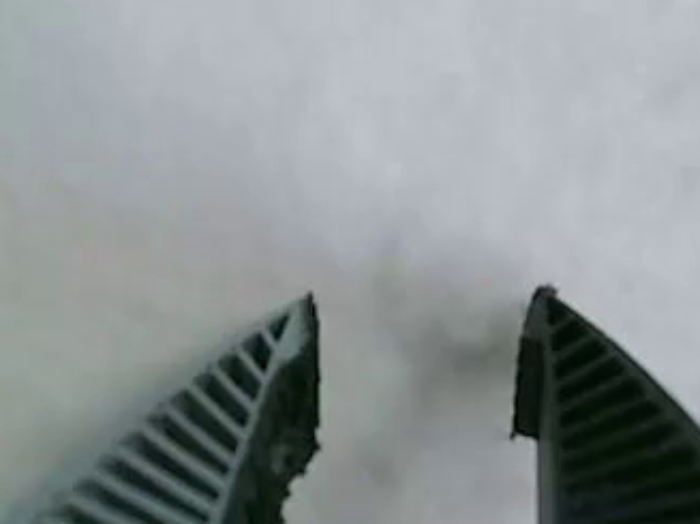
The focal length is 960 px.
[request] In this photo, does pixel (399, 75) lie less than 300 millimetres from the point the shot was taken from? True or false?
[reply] true
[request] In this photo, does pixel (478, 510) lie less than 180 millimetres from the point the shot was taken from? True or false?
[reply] true
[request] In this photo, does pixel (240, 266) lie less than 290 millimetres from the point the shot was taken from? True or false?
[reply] true
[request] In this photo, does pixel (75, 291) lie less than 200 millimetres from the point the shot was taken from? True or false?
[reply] true
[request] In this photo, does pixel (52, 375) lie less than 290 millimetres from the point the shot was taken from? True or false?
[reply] true
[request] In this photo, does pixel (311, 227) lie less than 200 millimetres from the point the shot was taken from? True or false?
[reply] true
